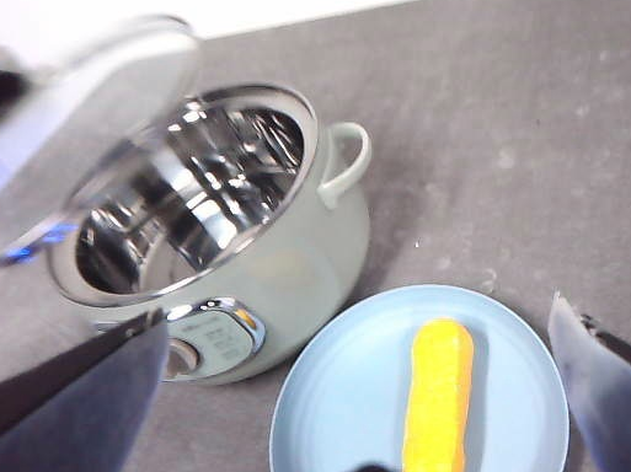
Would moving the gripper 41 centimeters in its pointing direction leave it still before the light-blue plate @ [342, 401]?
Answer:
no
wrist view, fingers at the yellow corn @ [443, 349], up or down?
Answer:
down
What's the lateral misalignment of the yellow corn @ [443, 349] relative to the jaws?
Answer:
right by 5.3 centimeters
how much left or right till im lined up with the light-blue plate @ [342, 401]
Answer:
left by 1.5 centimeters
Would the jaws have to travel up or down in the wrist-cam image to be aimed directly at the light-blue plate @ [342, 401]?
Answer:
down
